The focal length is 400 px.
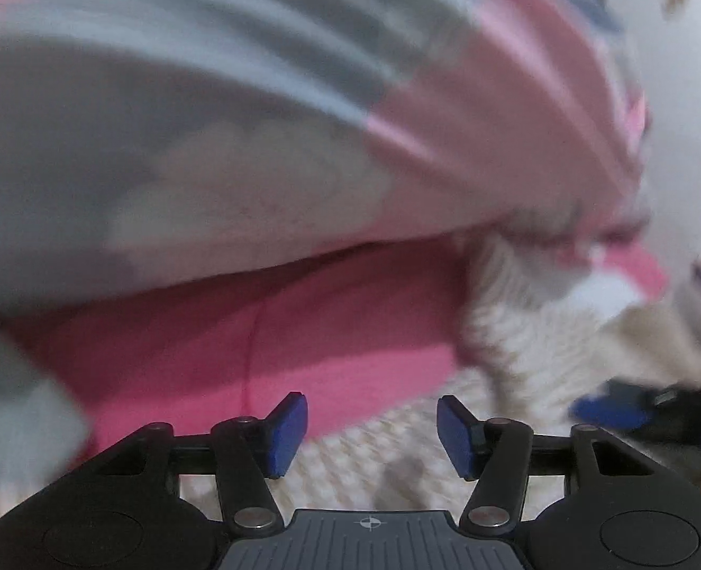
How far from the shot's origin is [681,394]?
189 millimetres

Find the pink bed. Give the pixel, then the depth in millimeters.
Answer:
(284, 342), 224 millimeters

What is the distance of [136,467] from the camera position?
73 millimetres

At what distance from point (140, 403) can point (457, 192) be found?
182mm

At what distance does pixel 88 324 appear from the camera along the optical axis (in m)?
0.20

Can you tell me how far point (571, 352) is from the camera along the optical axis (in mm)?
272

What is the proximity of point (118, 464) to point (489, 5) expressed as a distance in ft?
0.62

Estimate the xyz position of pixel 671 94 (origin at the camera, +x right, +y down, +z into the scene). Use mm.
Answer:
(1192, -755, 994)

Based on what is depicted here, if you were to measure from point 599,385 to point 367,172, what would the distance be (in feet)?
0.81

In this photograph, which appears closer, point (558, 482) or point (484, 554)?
point (484, 554)

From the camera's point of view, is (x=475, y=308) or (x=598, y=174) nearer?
(x=598, y=174)

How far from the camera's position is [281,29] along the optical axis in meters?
0.09

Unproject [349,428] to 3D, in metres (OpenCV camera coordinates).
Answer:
(-0.001, 0.069, 0.182)

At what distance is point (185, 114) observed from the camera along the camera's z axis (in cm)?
9.2

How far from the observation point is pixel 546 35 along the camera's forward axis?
0.455ft

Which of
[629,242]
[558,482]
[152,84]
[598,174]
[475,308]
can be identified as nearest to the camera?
[152,84]

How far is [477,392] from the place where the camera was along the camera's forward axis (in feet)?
0.70

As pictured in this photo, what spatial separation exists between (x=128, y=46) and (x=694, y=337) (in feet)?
1.59
